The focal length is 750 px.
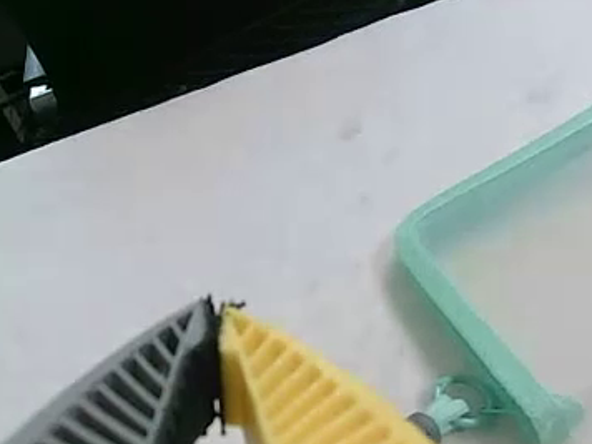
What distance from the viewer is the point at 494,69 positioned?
1.546ft

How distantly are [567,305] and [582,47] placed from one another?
8.38 inches

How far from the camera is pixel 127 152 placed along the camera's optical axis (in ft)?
1.60

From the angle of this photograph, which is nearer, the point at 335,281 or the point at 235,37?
the point at 335,281

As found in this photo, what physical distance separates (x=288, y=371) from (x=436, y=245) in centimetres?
26.2

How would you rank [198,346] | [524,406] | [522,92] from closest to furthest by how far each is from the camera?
[198,346], [524,406], [522,92]

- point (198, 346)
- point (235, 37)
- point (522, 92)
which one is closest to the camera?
point (198, 346)

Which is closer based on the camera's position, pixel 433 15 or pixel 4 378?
pixel 4 378

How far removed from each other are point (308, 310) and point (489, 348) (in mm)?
87

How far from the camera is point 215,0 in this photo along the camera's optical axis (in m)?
0.70

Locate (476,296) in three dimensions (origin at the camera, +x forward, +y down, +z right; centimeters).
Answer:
(33.8, 3.3, 8.0)

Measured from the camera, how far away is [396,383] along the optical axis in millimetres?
311

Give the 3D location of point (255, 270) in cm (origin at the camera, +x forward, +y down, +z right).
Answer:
(38.0, 2.4, -2.1)

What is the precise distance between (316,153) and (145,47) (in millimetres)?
341

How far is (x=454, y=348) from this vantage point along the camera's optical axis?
0.32m

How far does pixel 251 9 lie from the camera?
720mm

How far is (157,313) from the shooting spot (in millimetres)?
372

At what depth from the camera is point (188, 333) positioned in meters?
0.12

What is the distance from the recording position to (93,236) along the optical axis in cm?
42.8

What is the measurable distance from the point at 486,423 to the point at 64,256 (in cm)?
24.6

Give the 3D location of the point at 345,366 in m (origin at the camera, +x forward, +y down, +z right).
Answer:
(0.323, 0.062, 0.021)

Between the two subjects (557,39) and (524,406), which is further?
(557,39)
